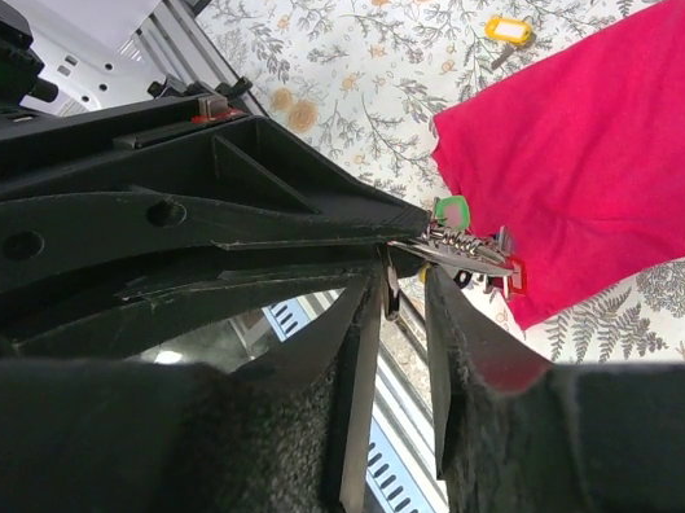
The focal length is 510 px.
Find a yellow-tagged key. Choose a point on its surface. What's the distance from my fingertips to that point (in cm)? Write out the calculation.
Where the fingertips would meet: at (403, 275), depth ≈ 14.9 cm
Yellow-tagged key: at (506, 30), depth ≈ 50.6 cm
Forward = object depth - fingertip depth = 50.6 - 14.9 = 35.7 cm
Right of the fingertips ≈ 10.2 cm
Down from the fingertips ≈ -20.0 cm
Straight-line distance = √(forward² + right² + down²) = √(35.7² + 10.2² + (-20.0)²) = 42.2 cm
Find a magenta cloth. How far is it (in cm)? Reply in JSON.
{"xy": [653, 144], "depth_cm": 41.8}
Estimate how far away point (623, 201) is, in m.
0.414
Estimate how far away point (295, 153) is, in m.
0.188
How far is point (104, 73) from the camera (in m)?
0.426
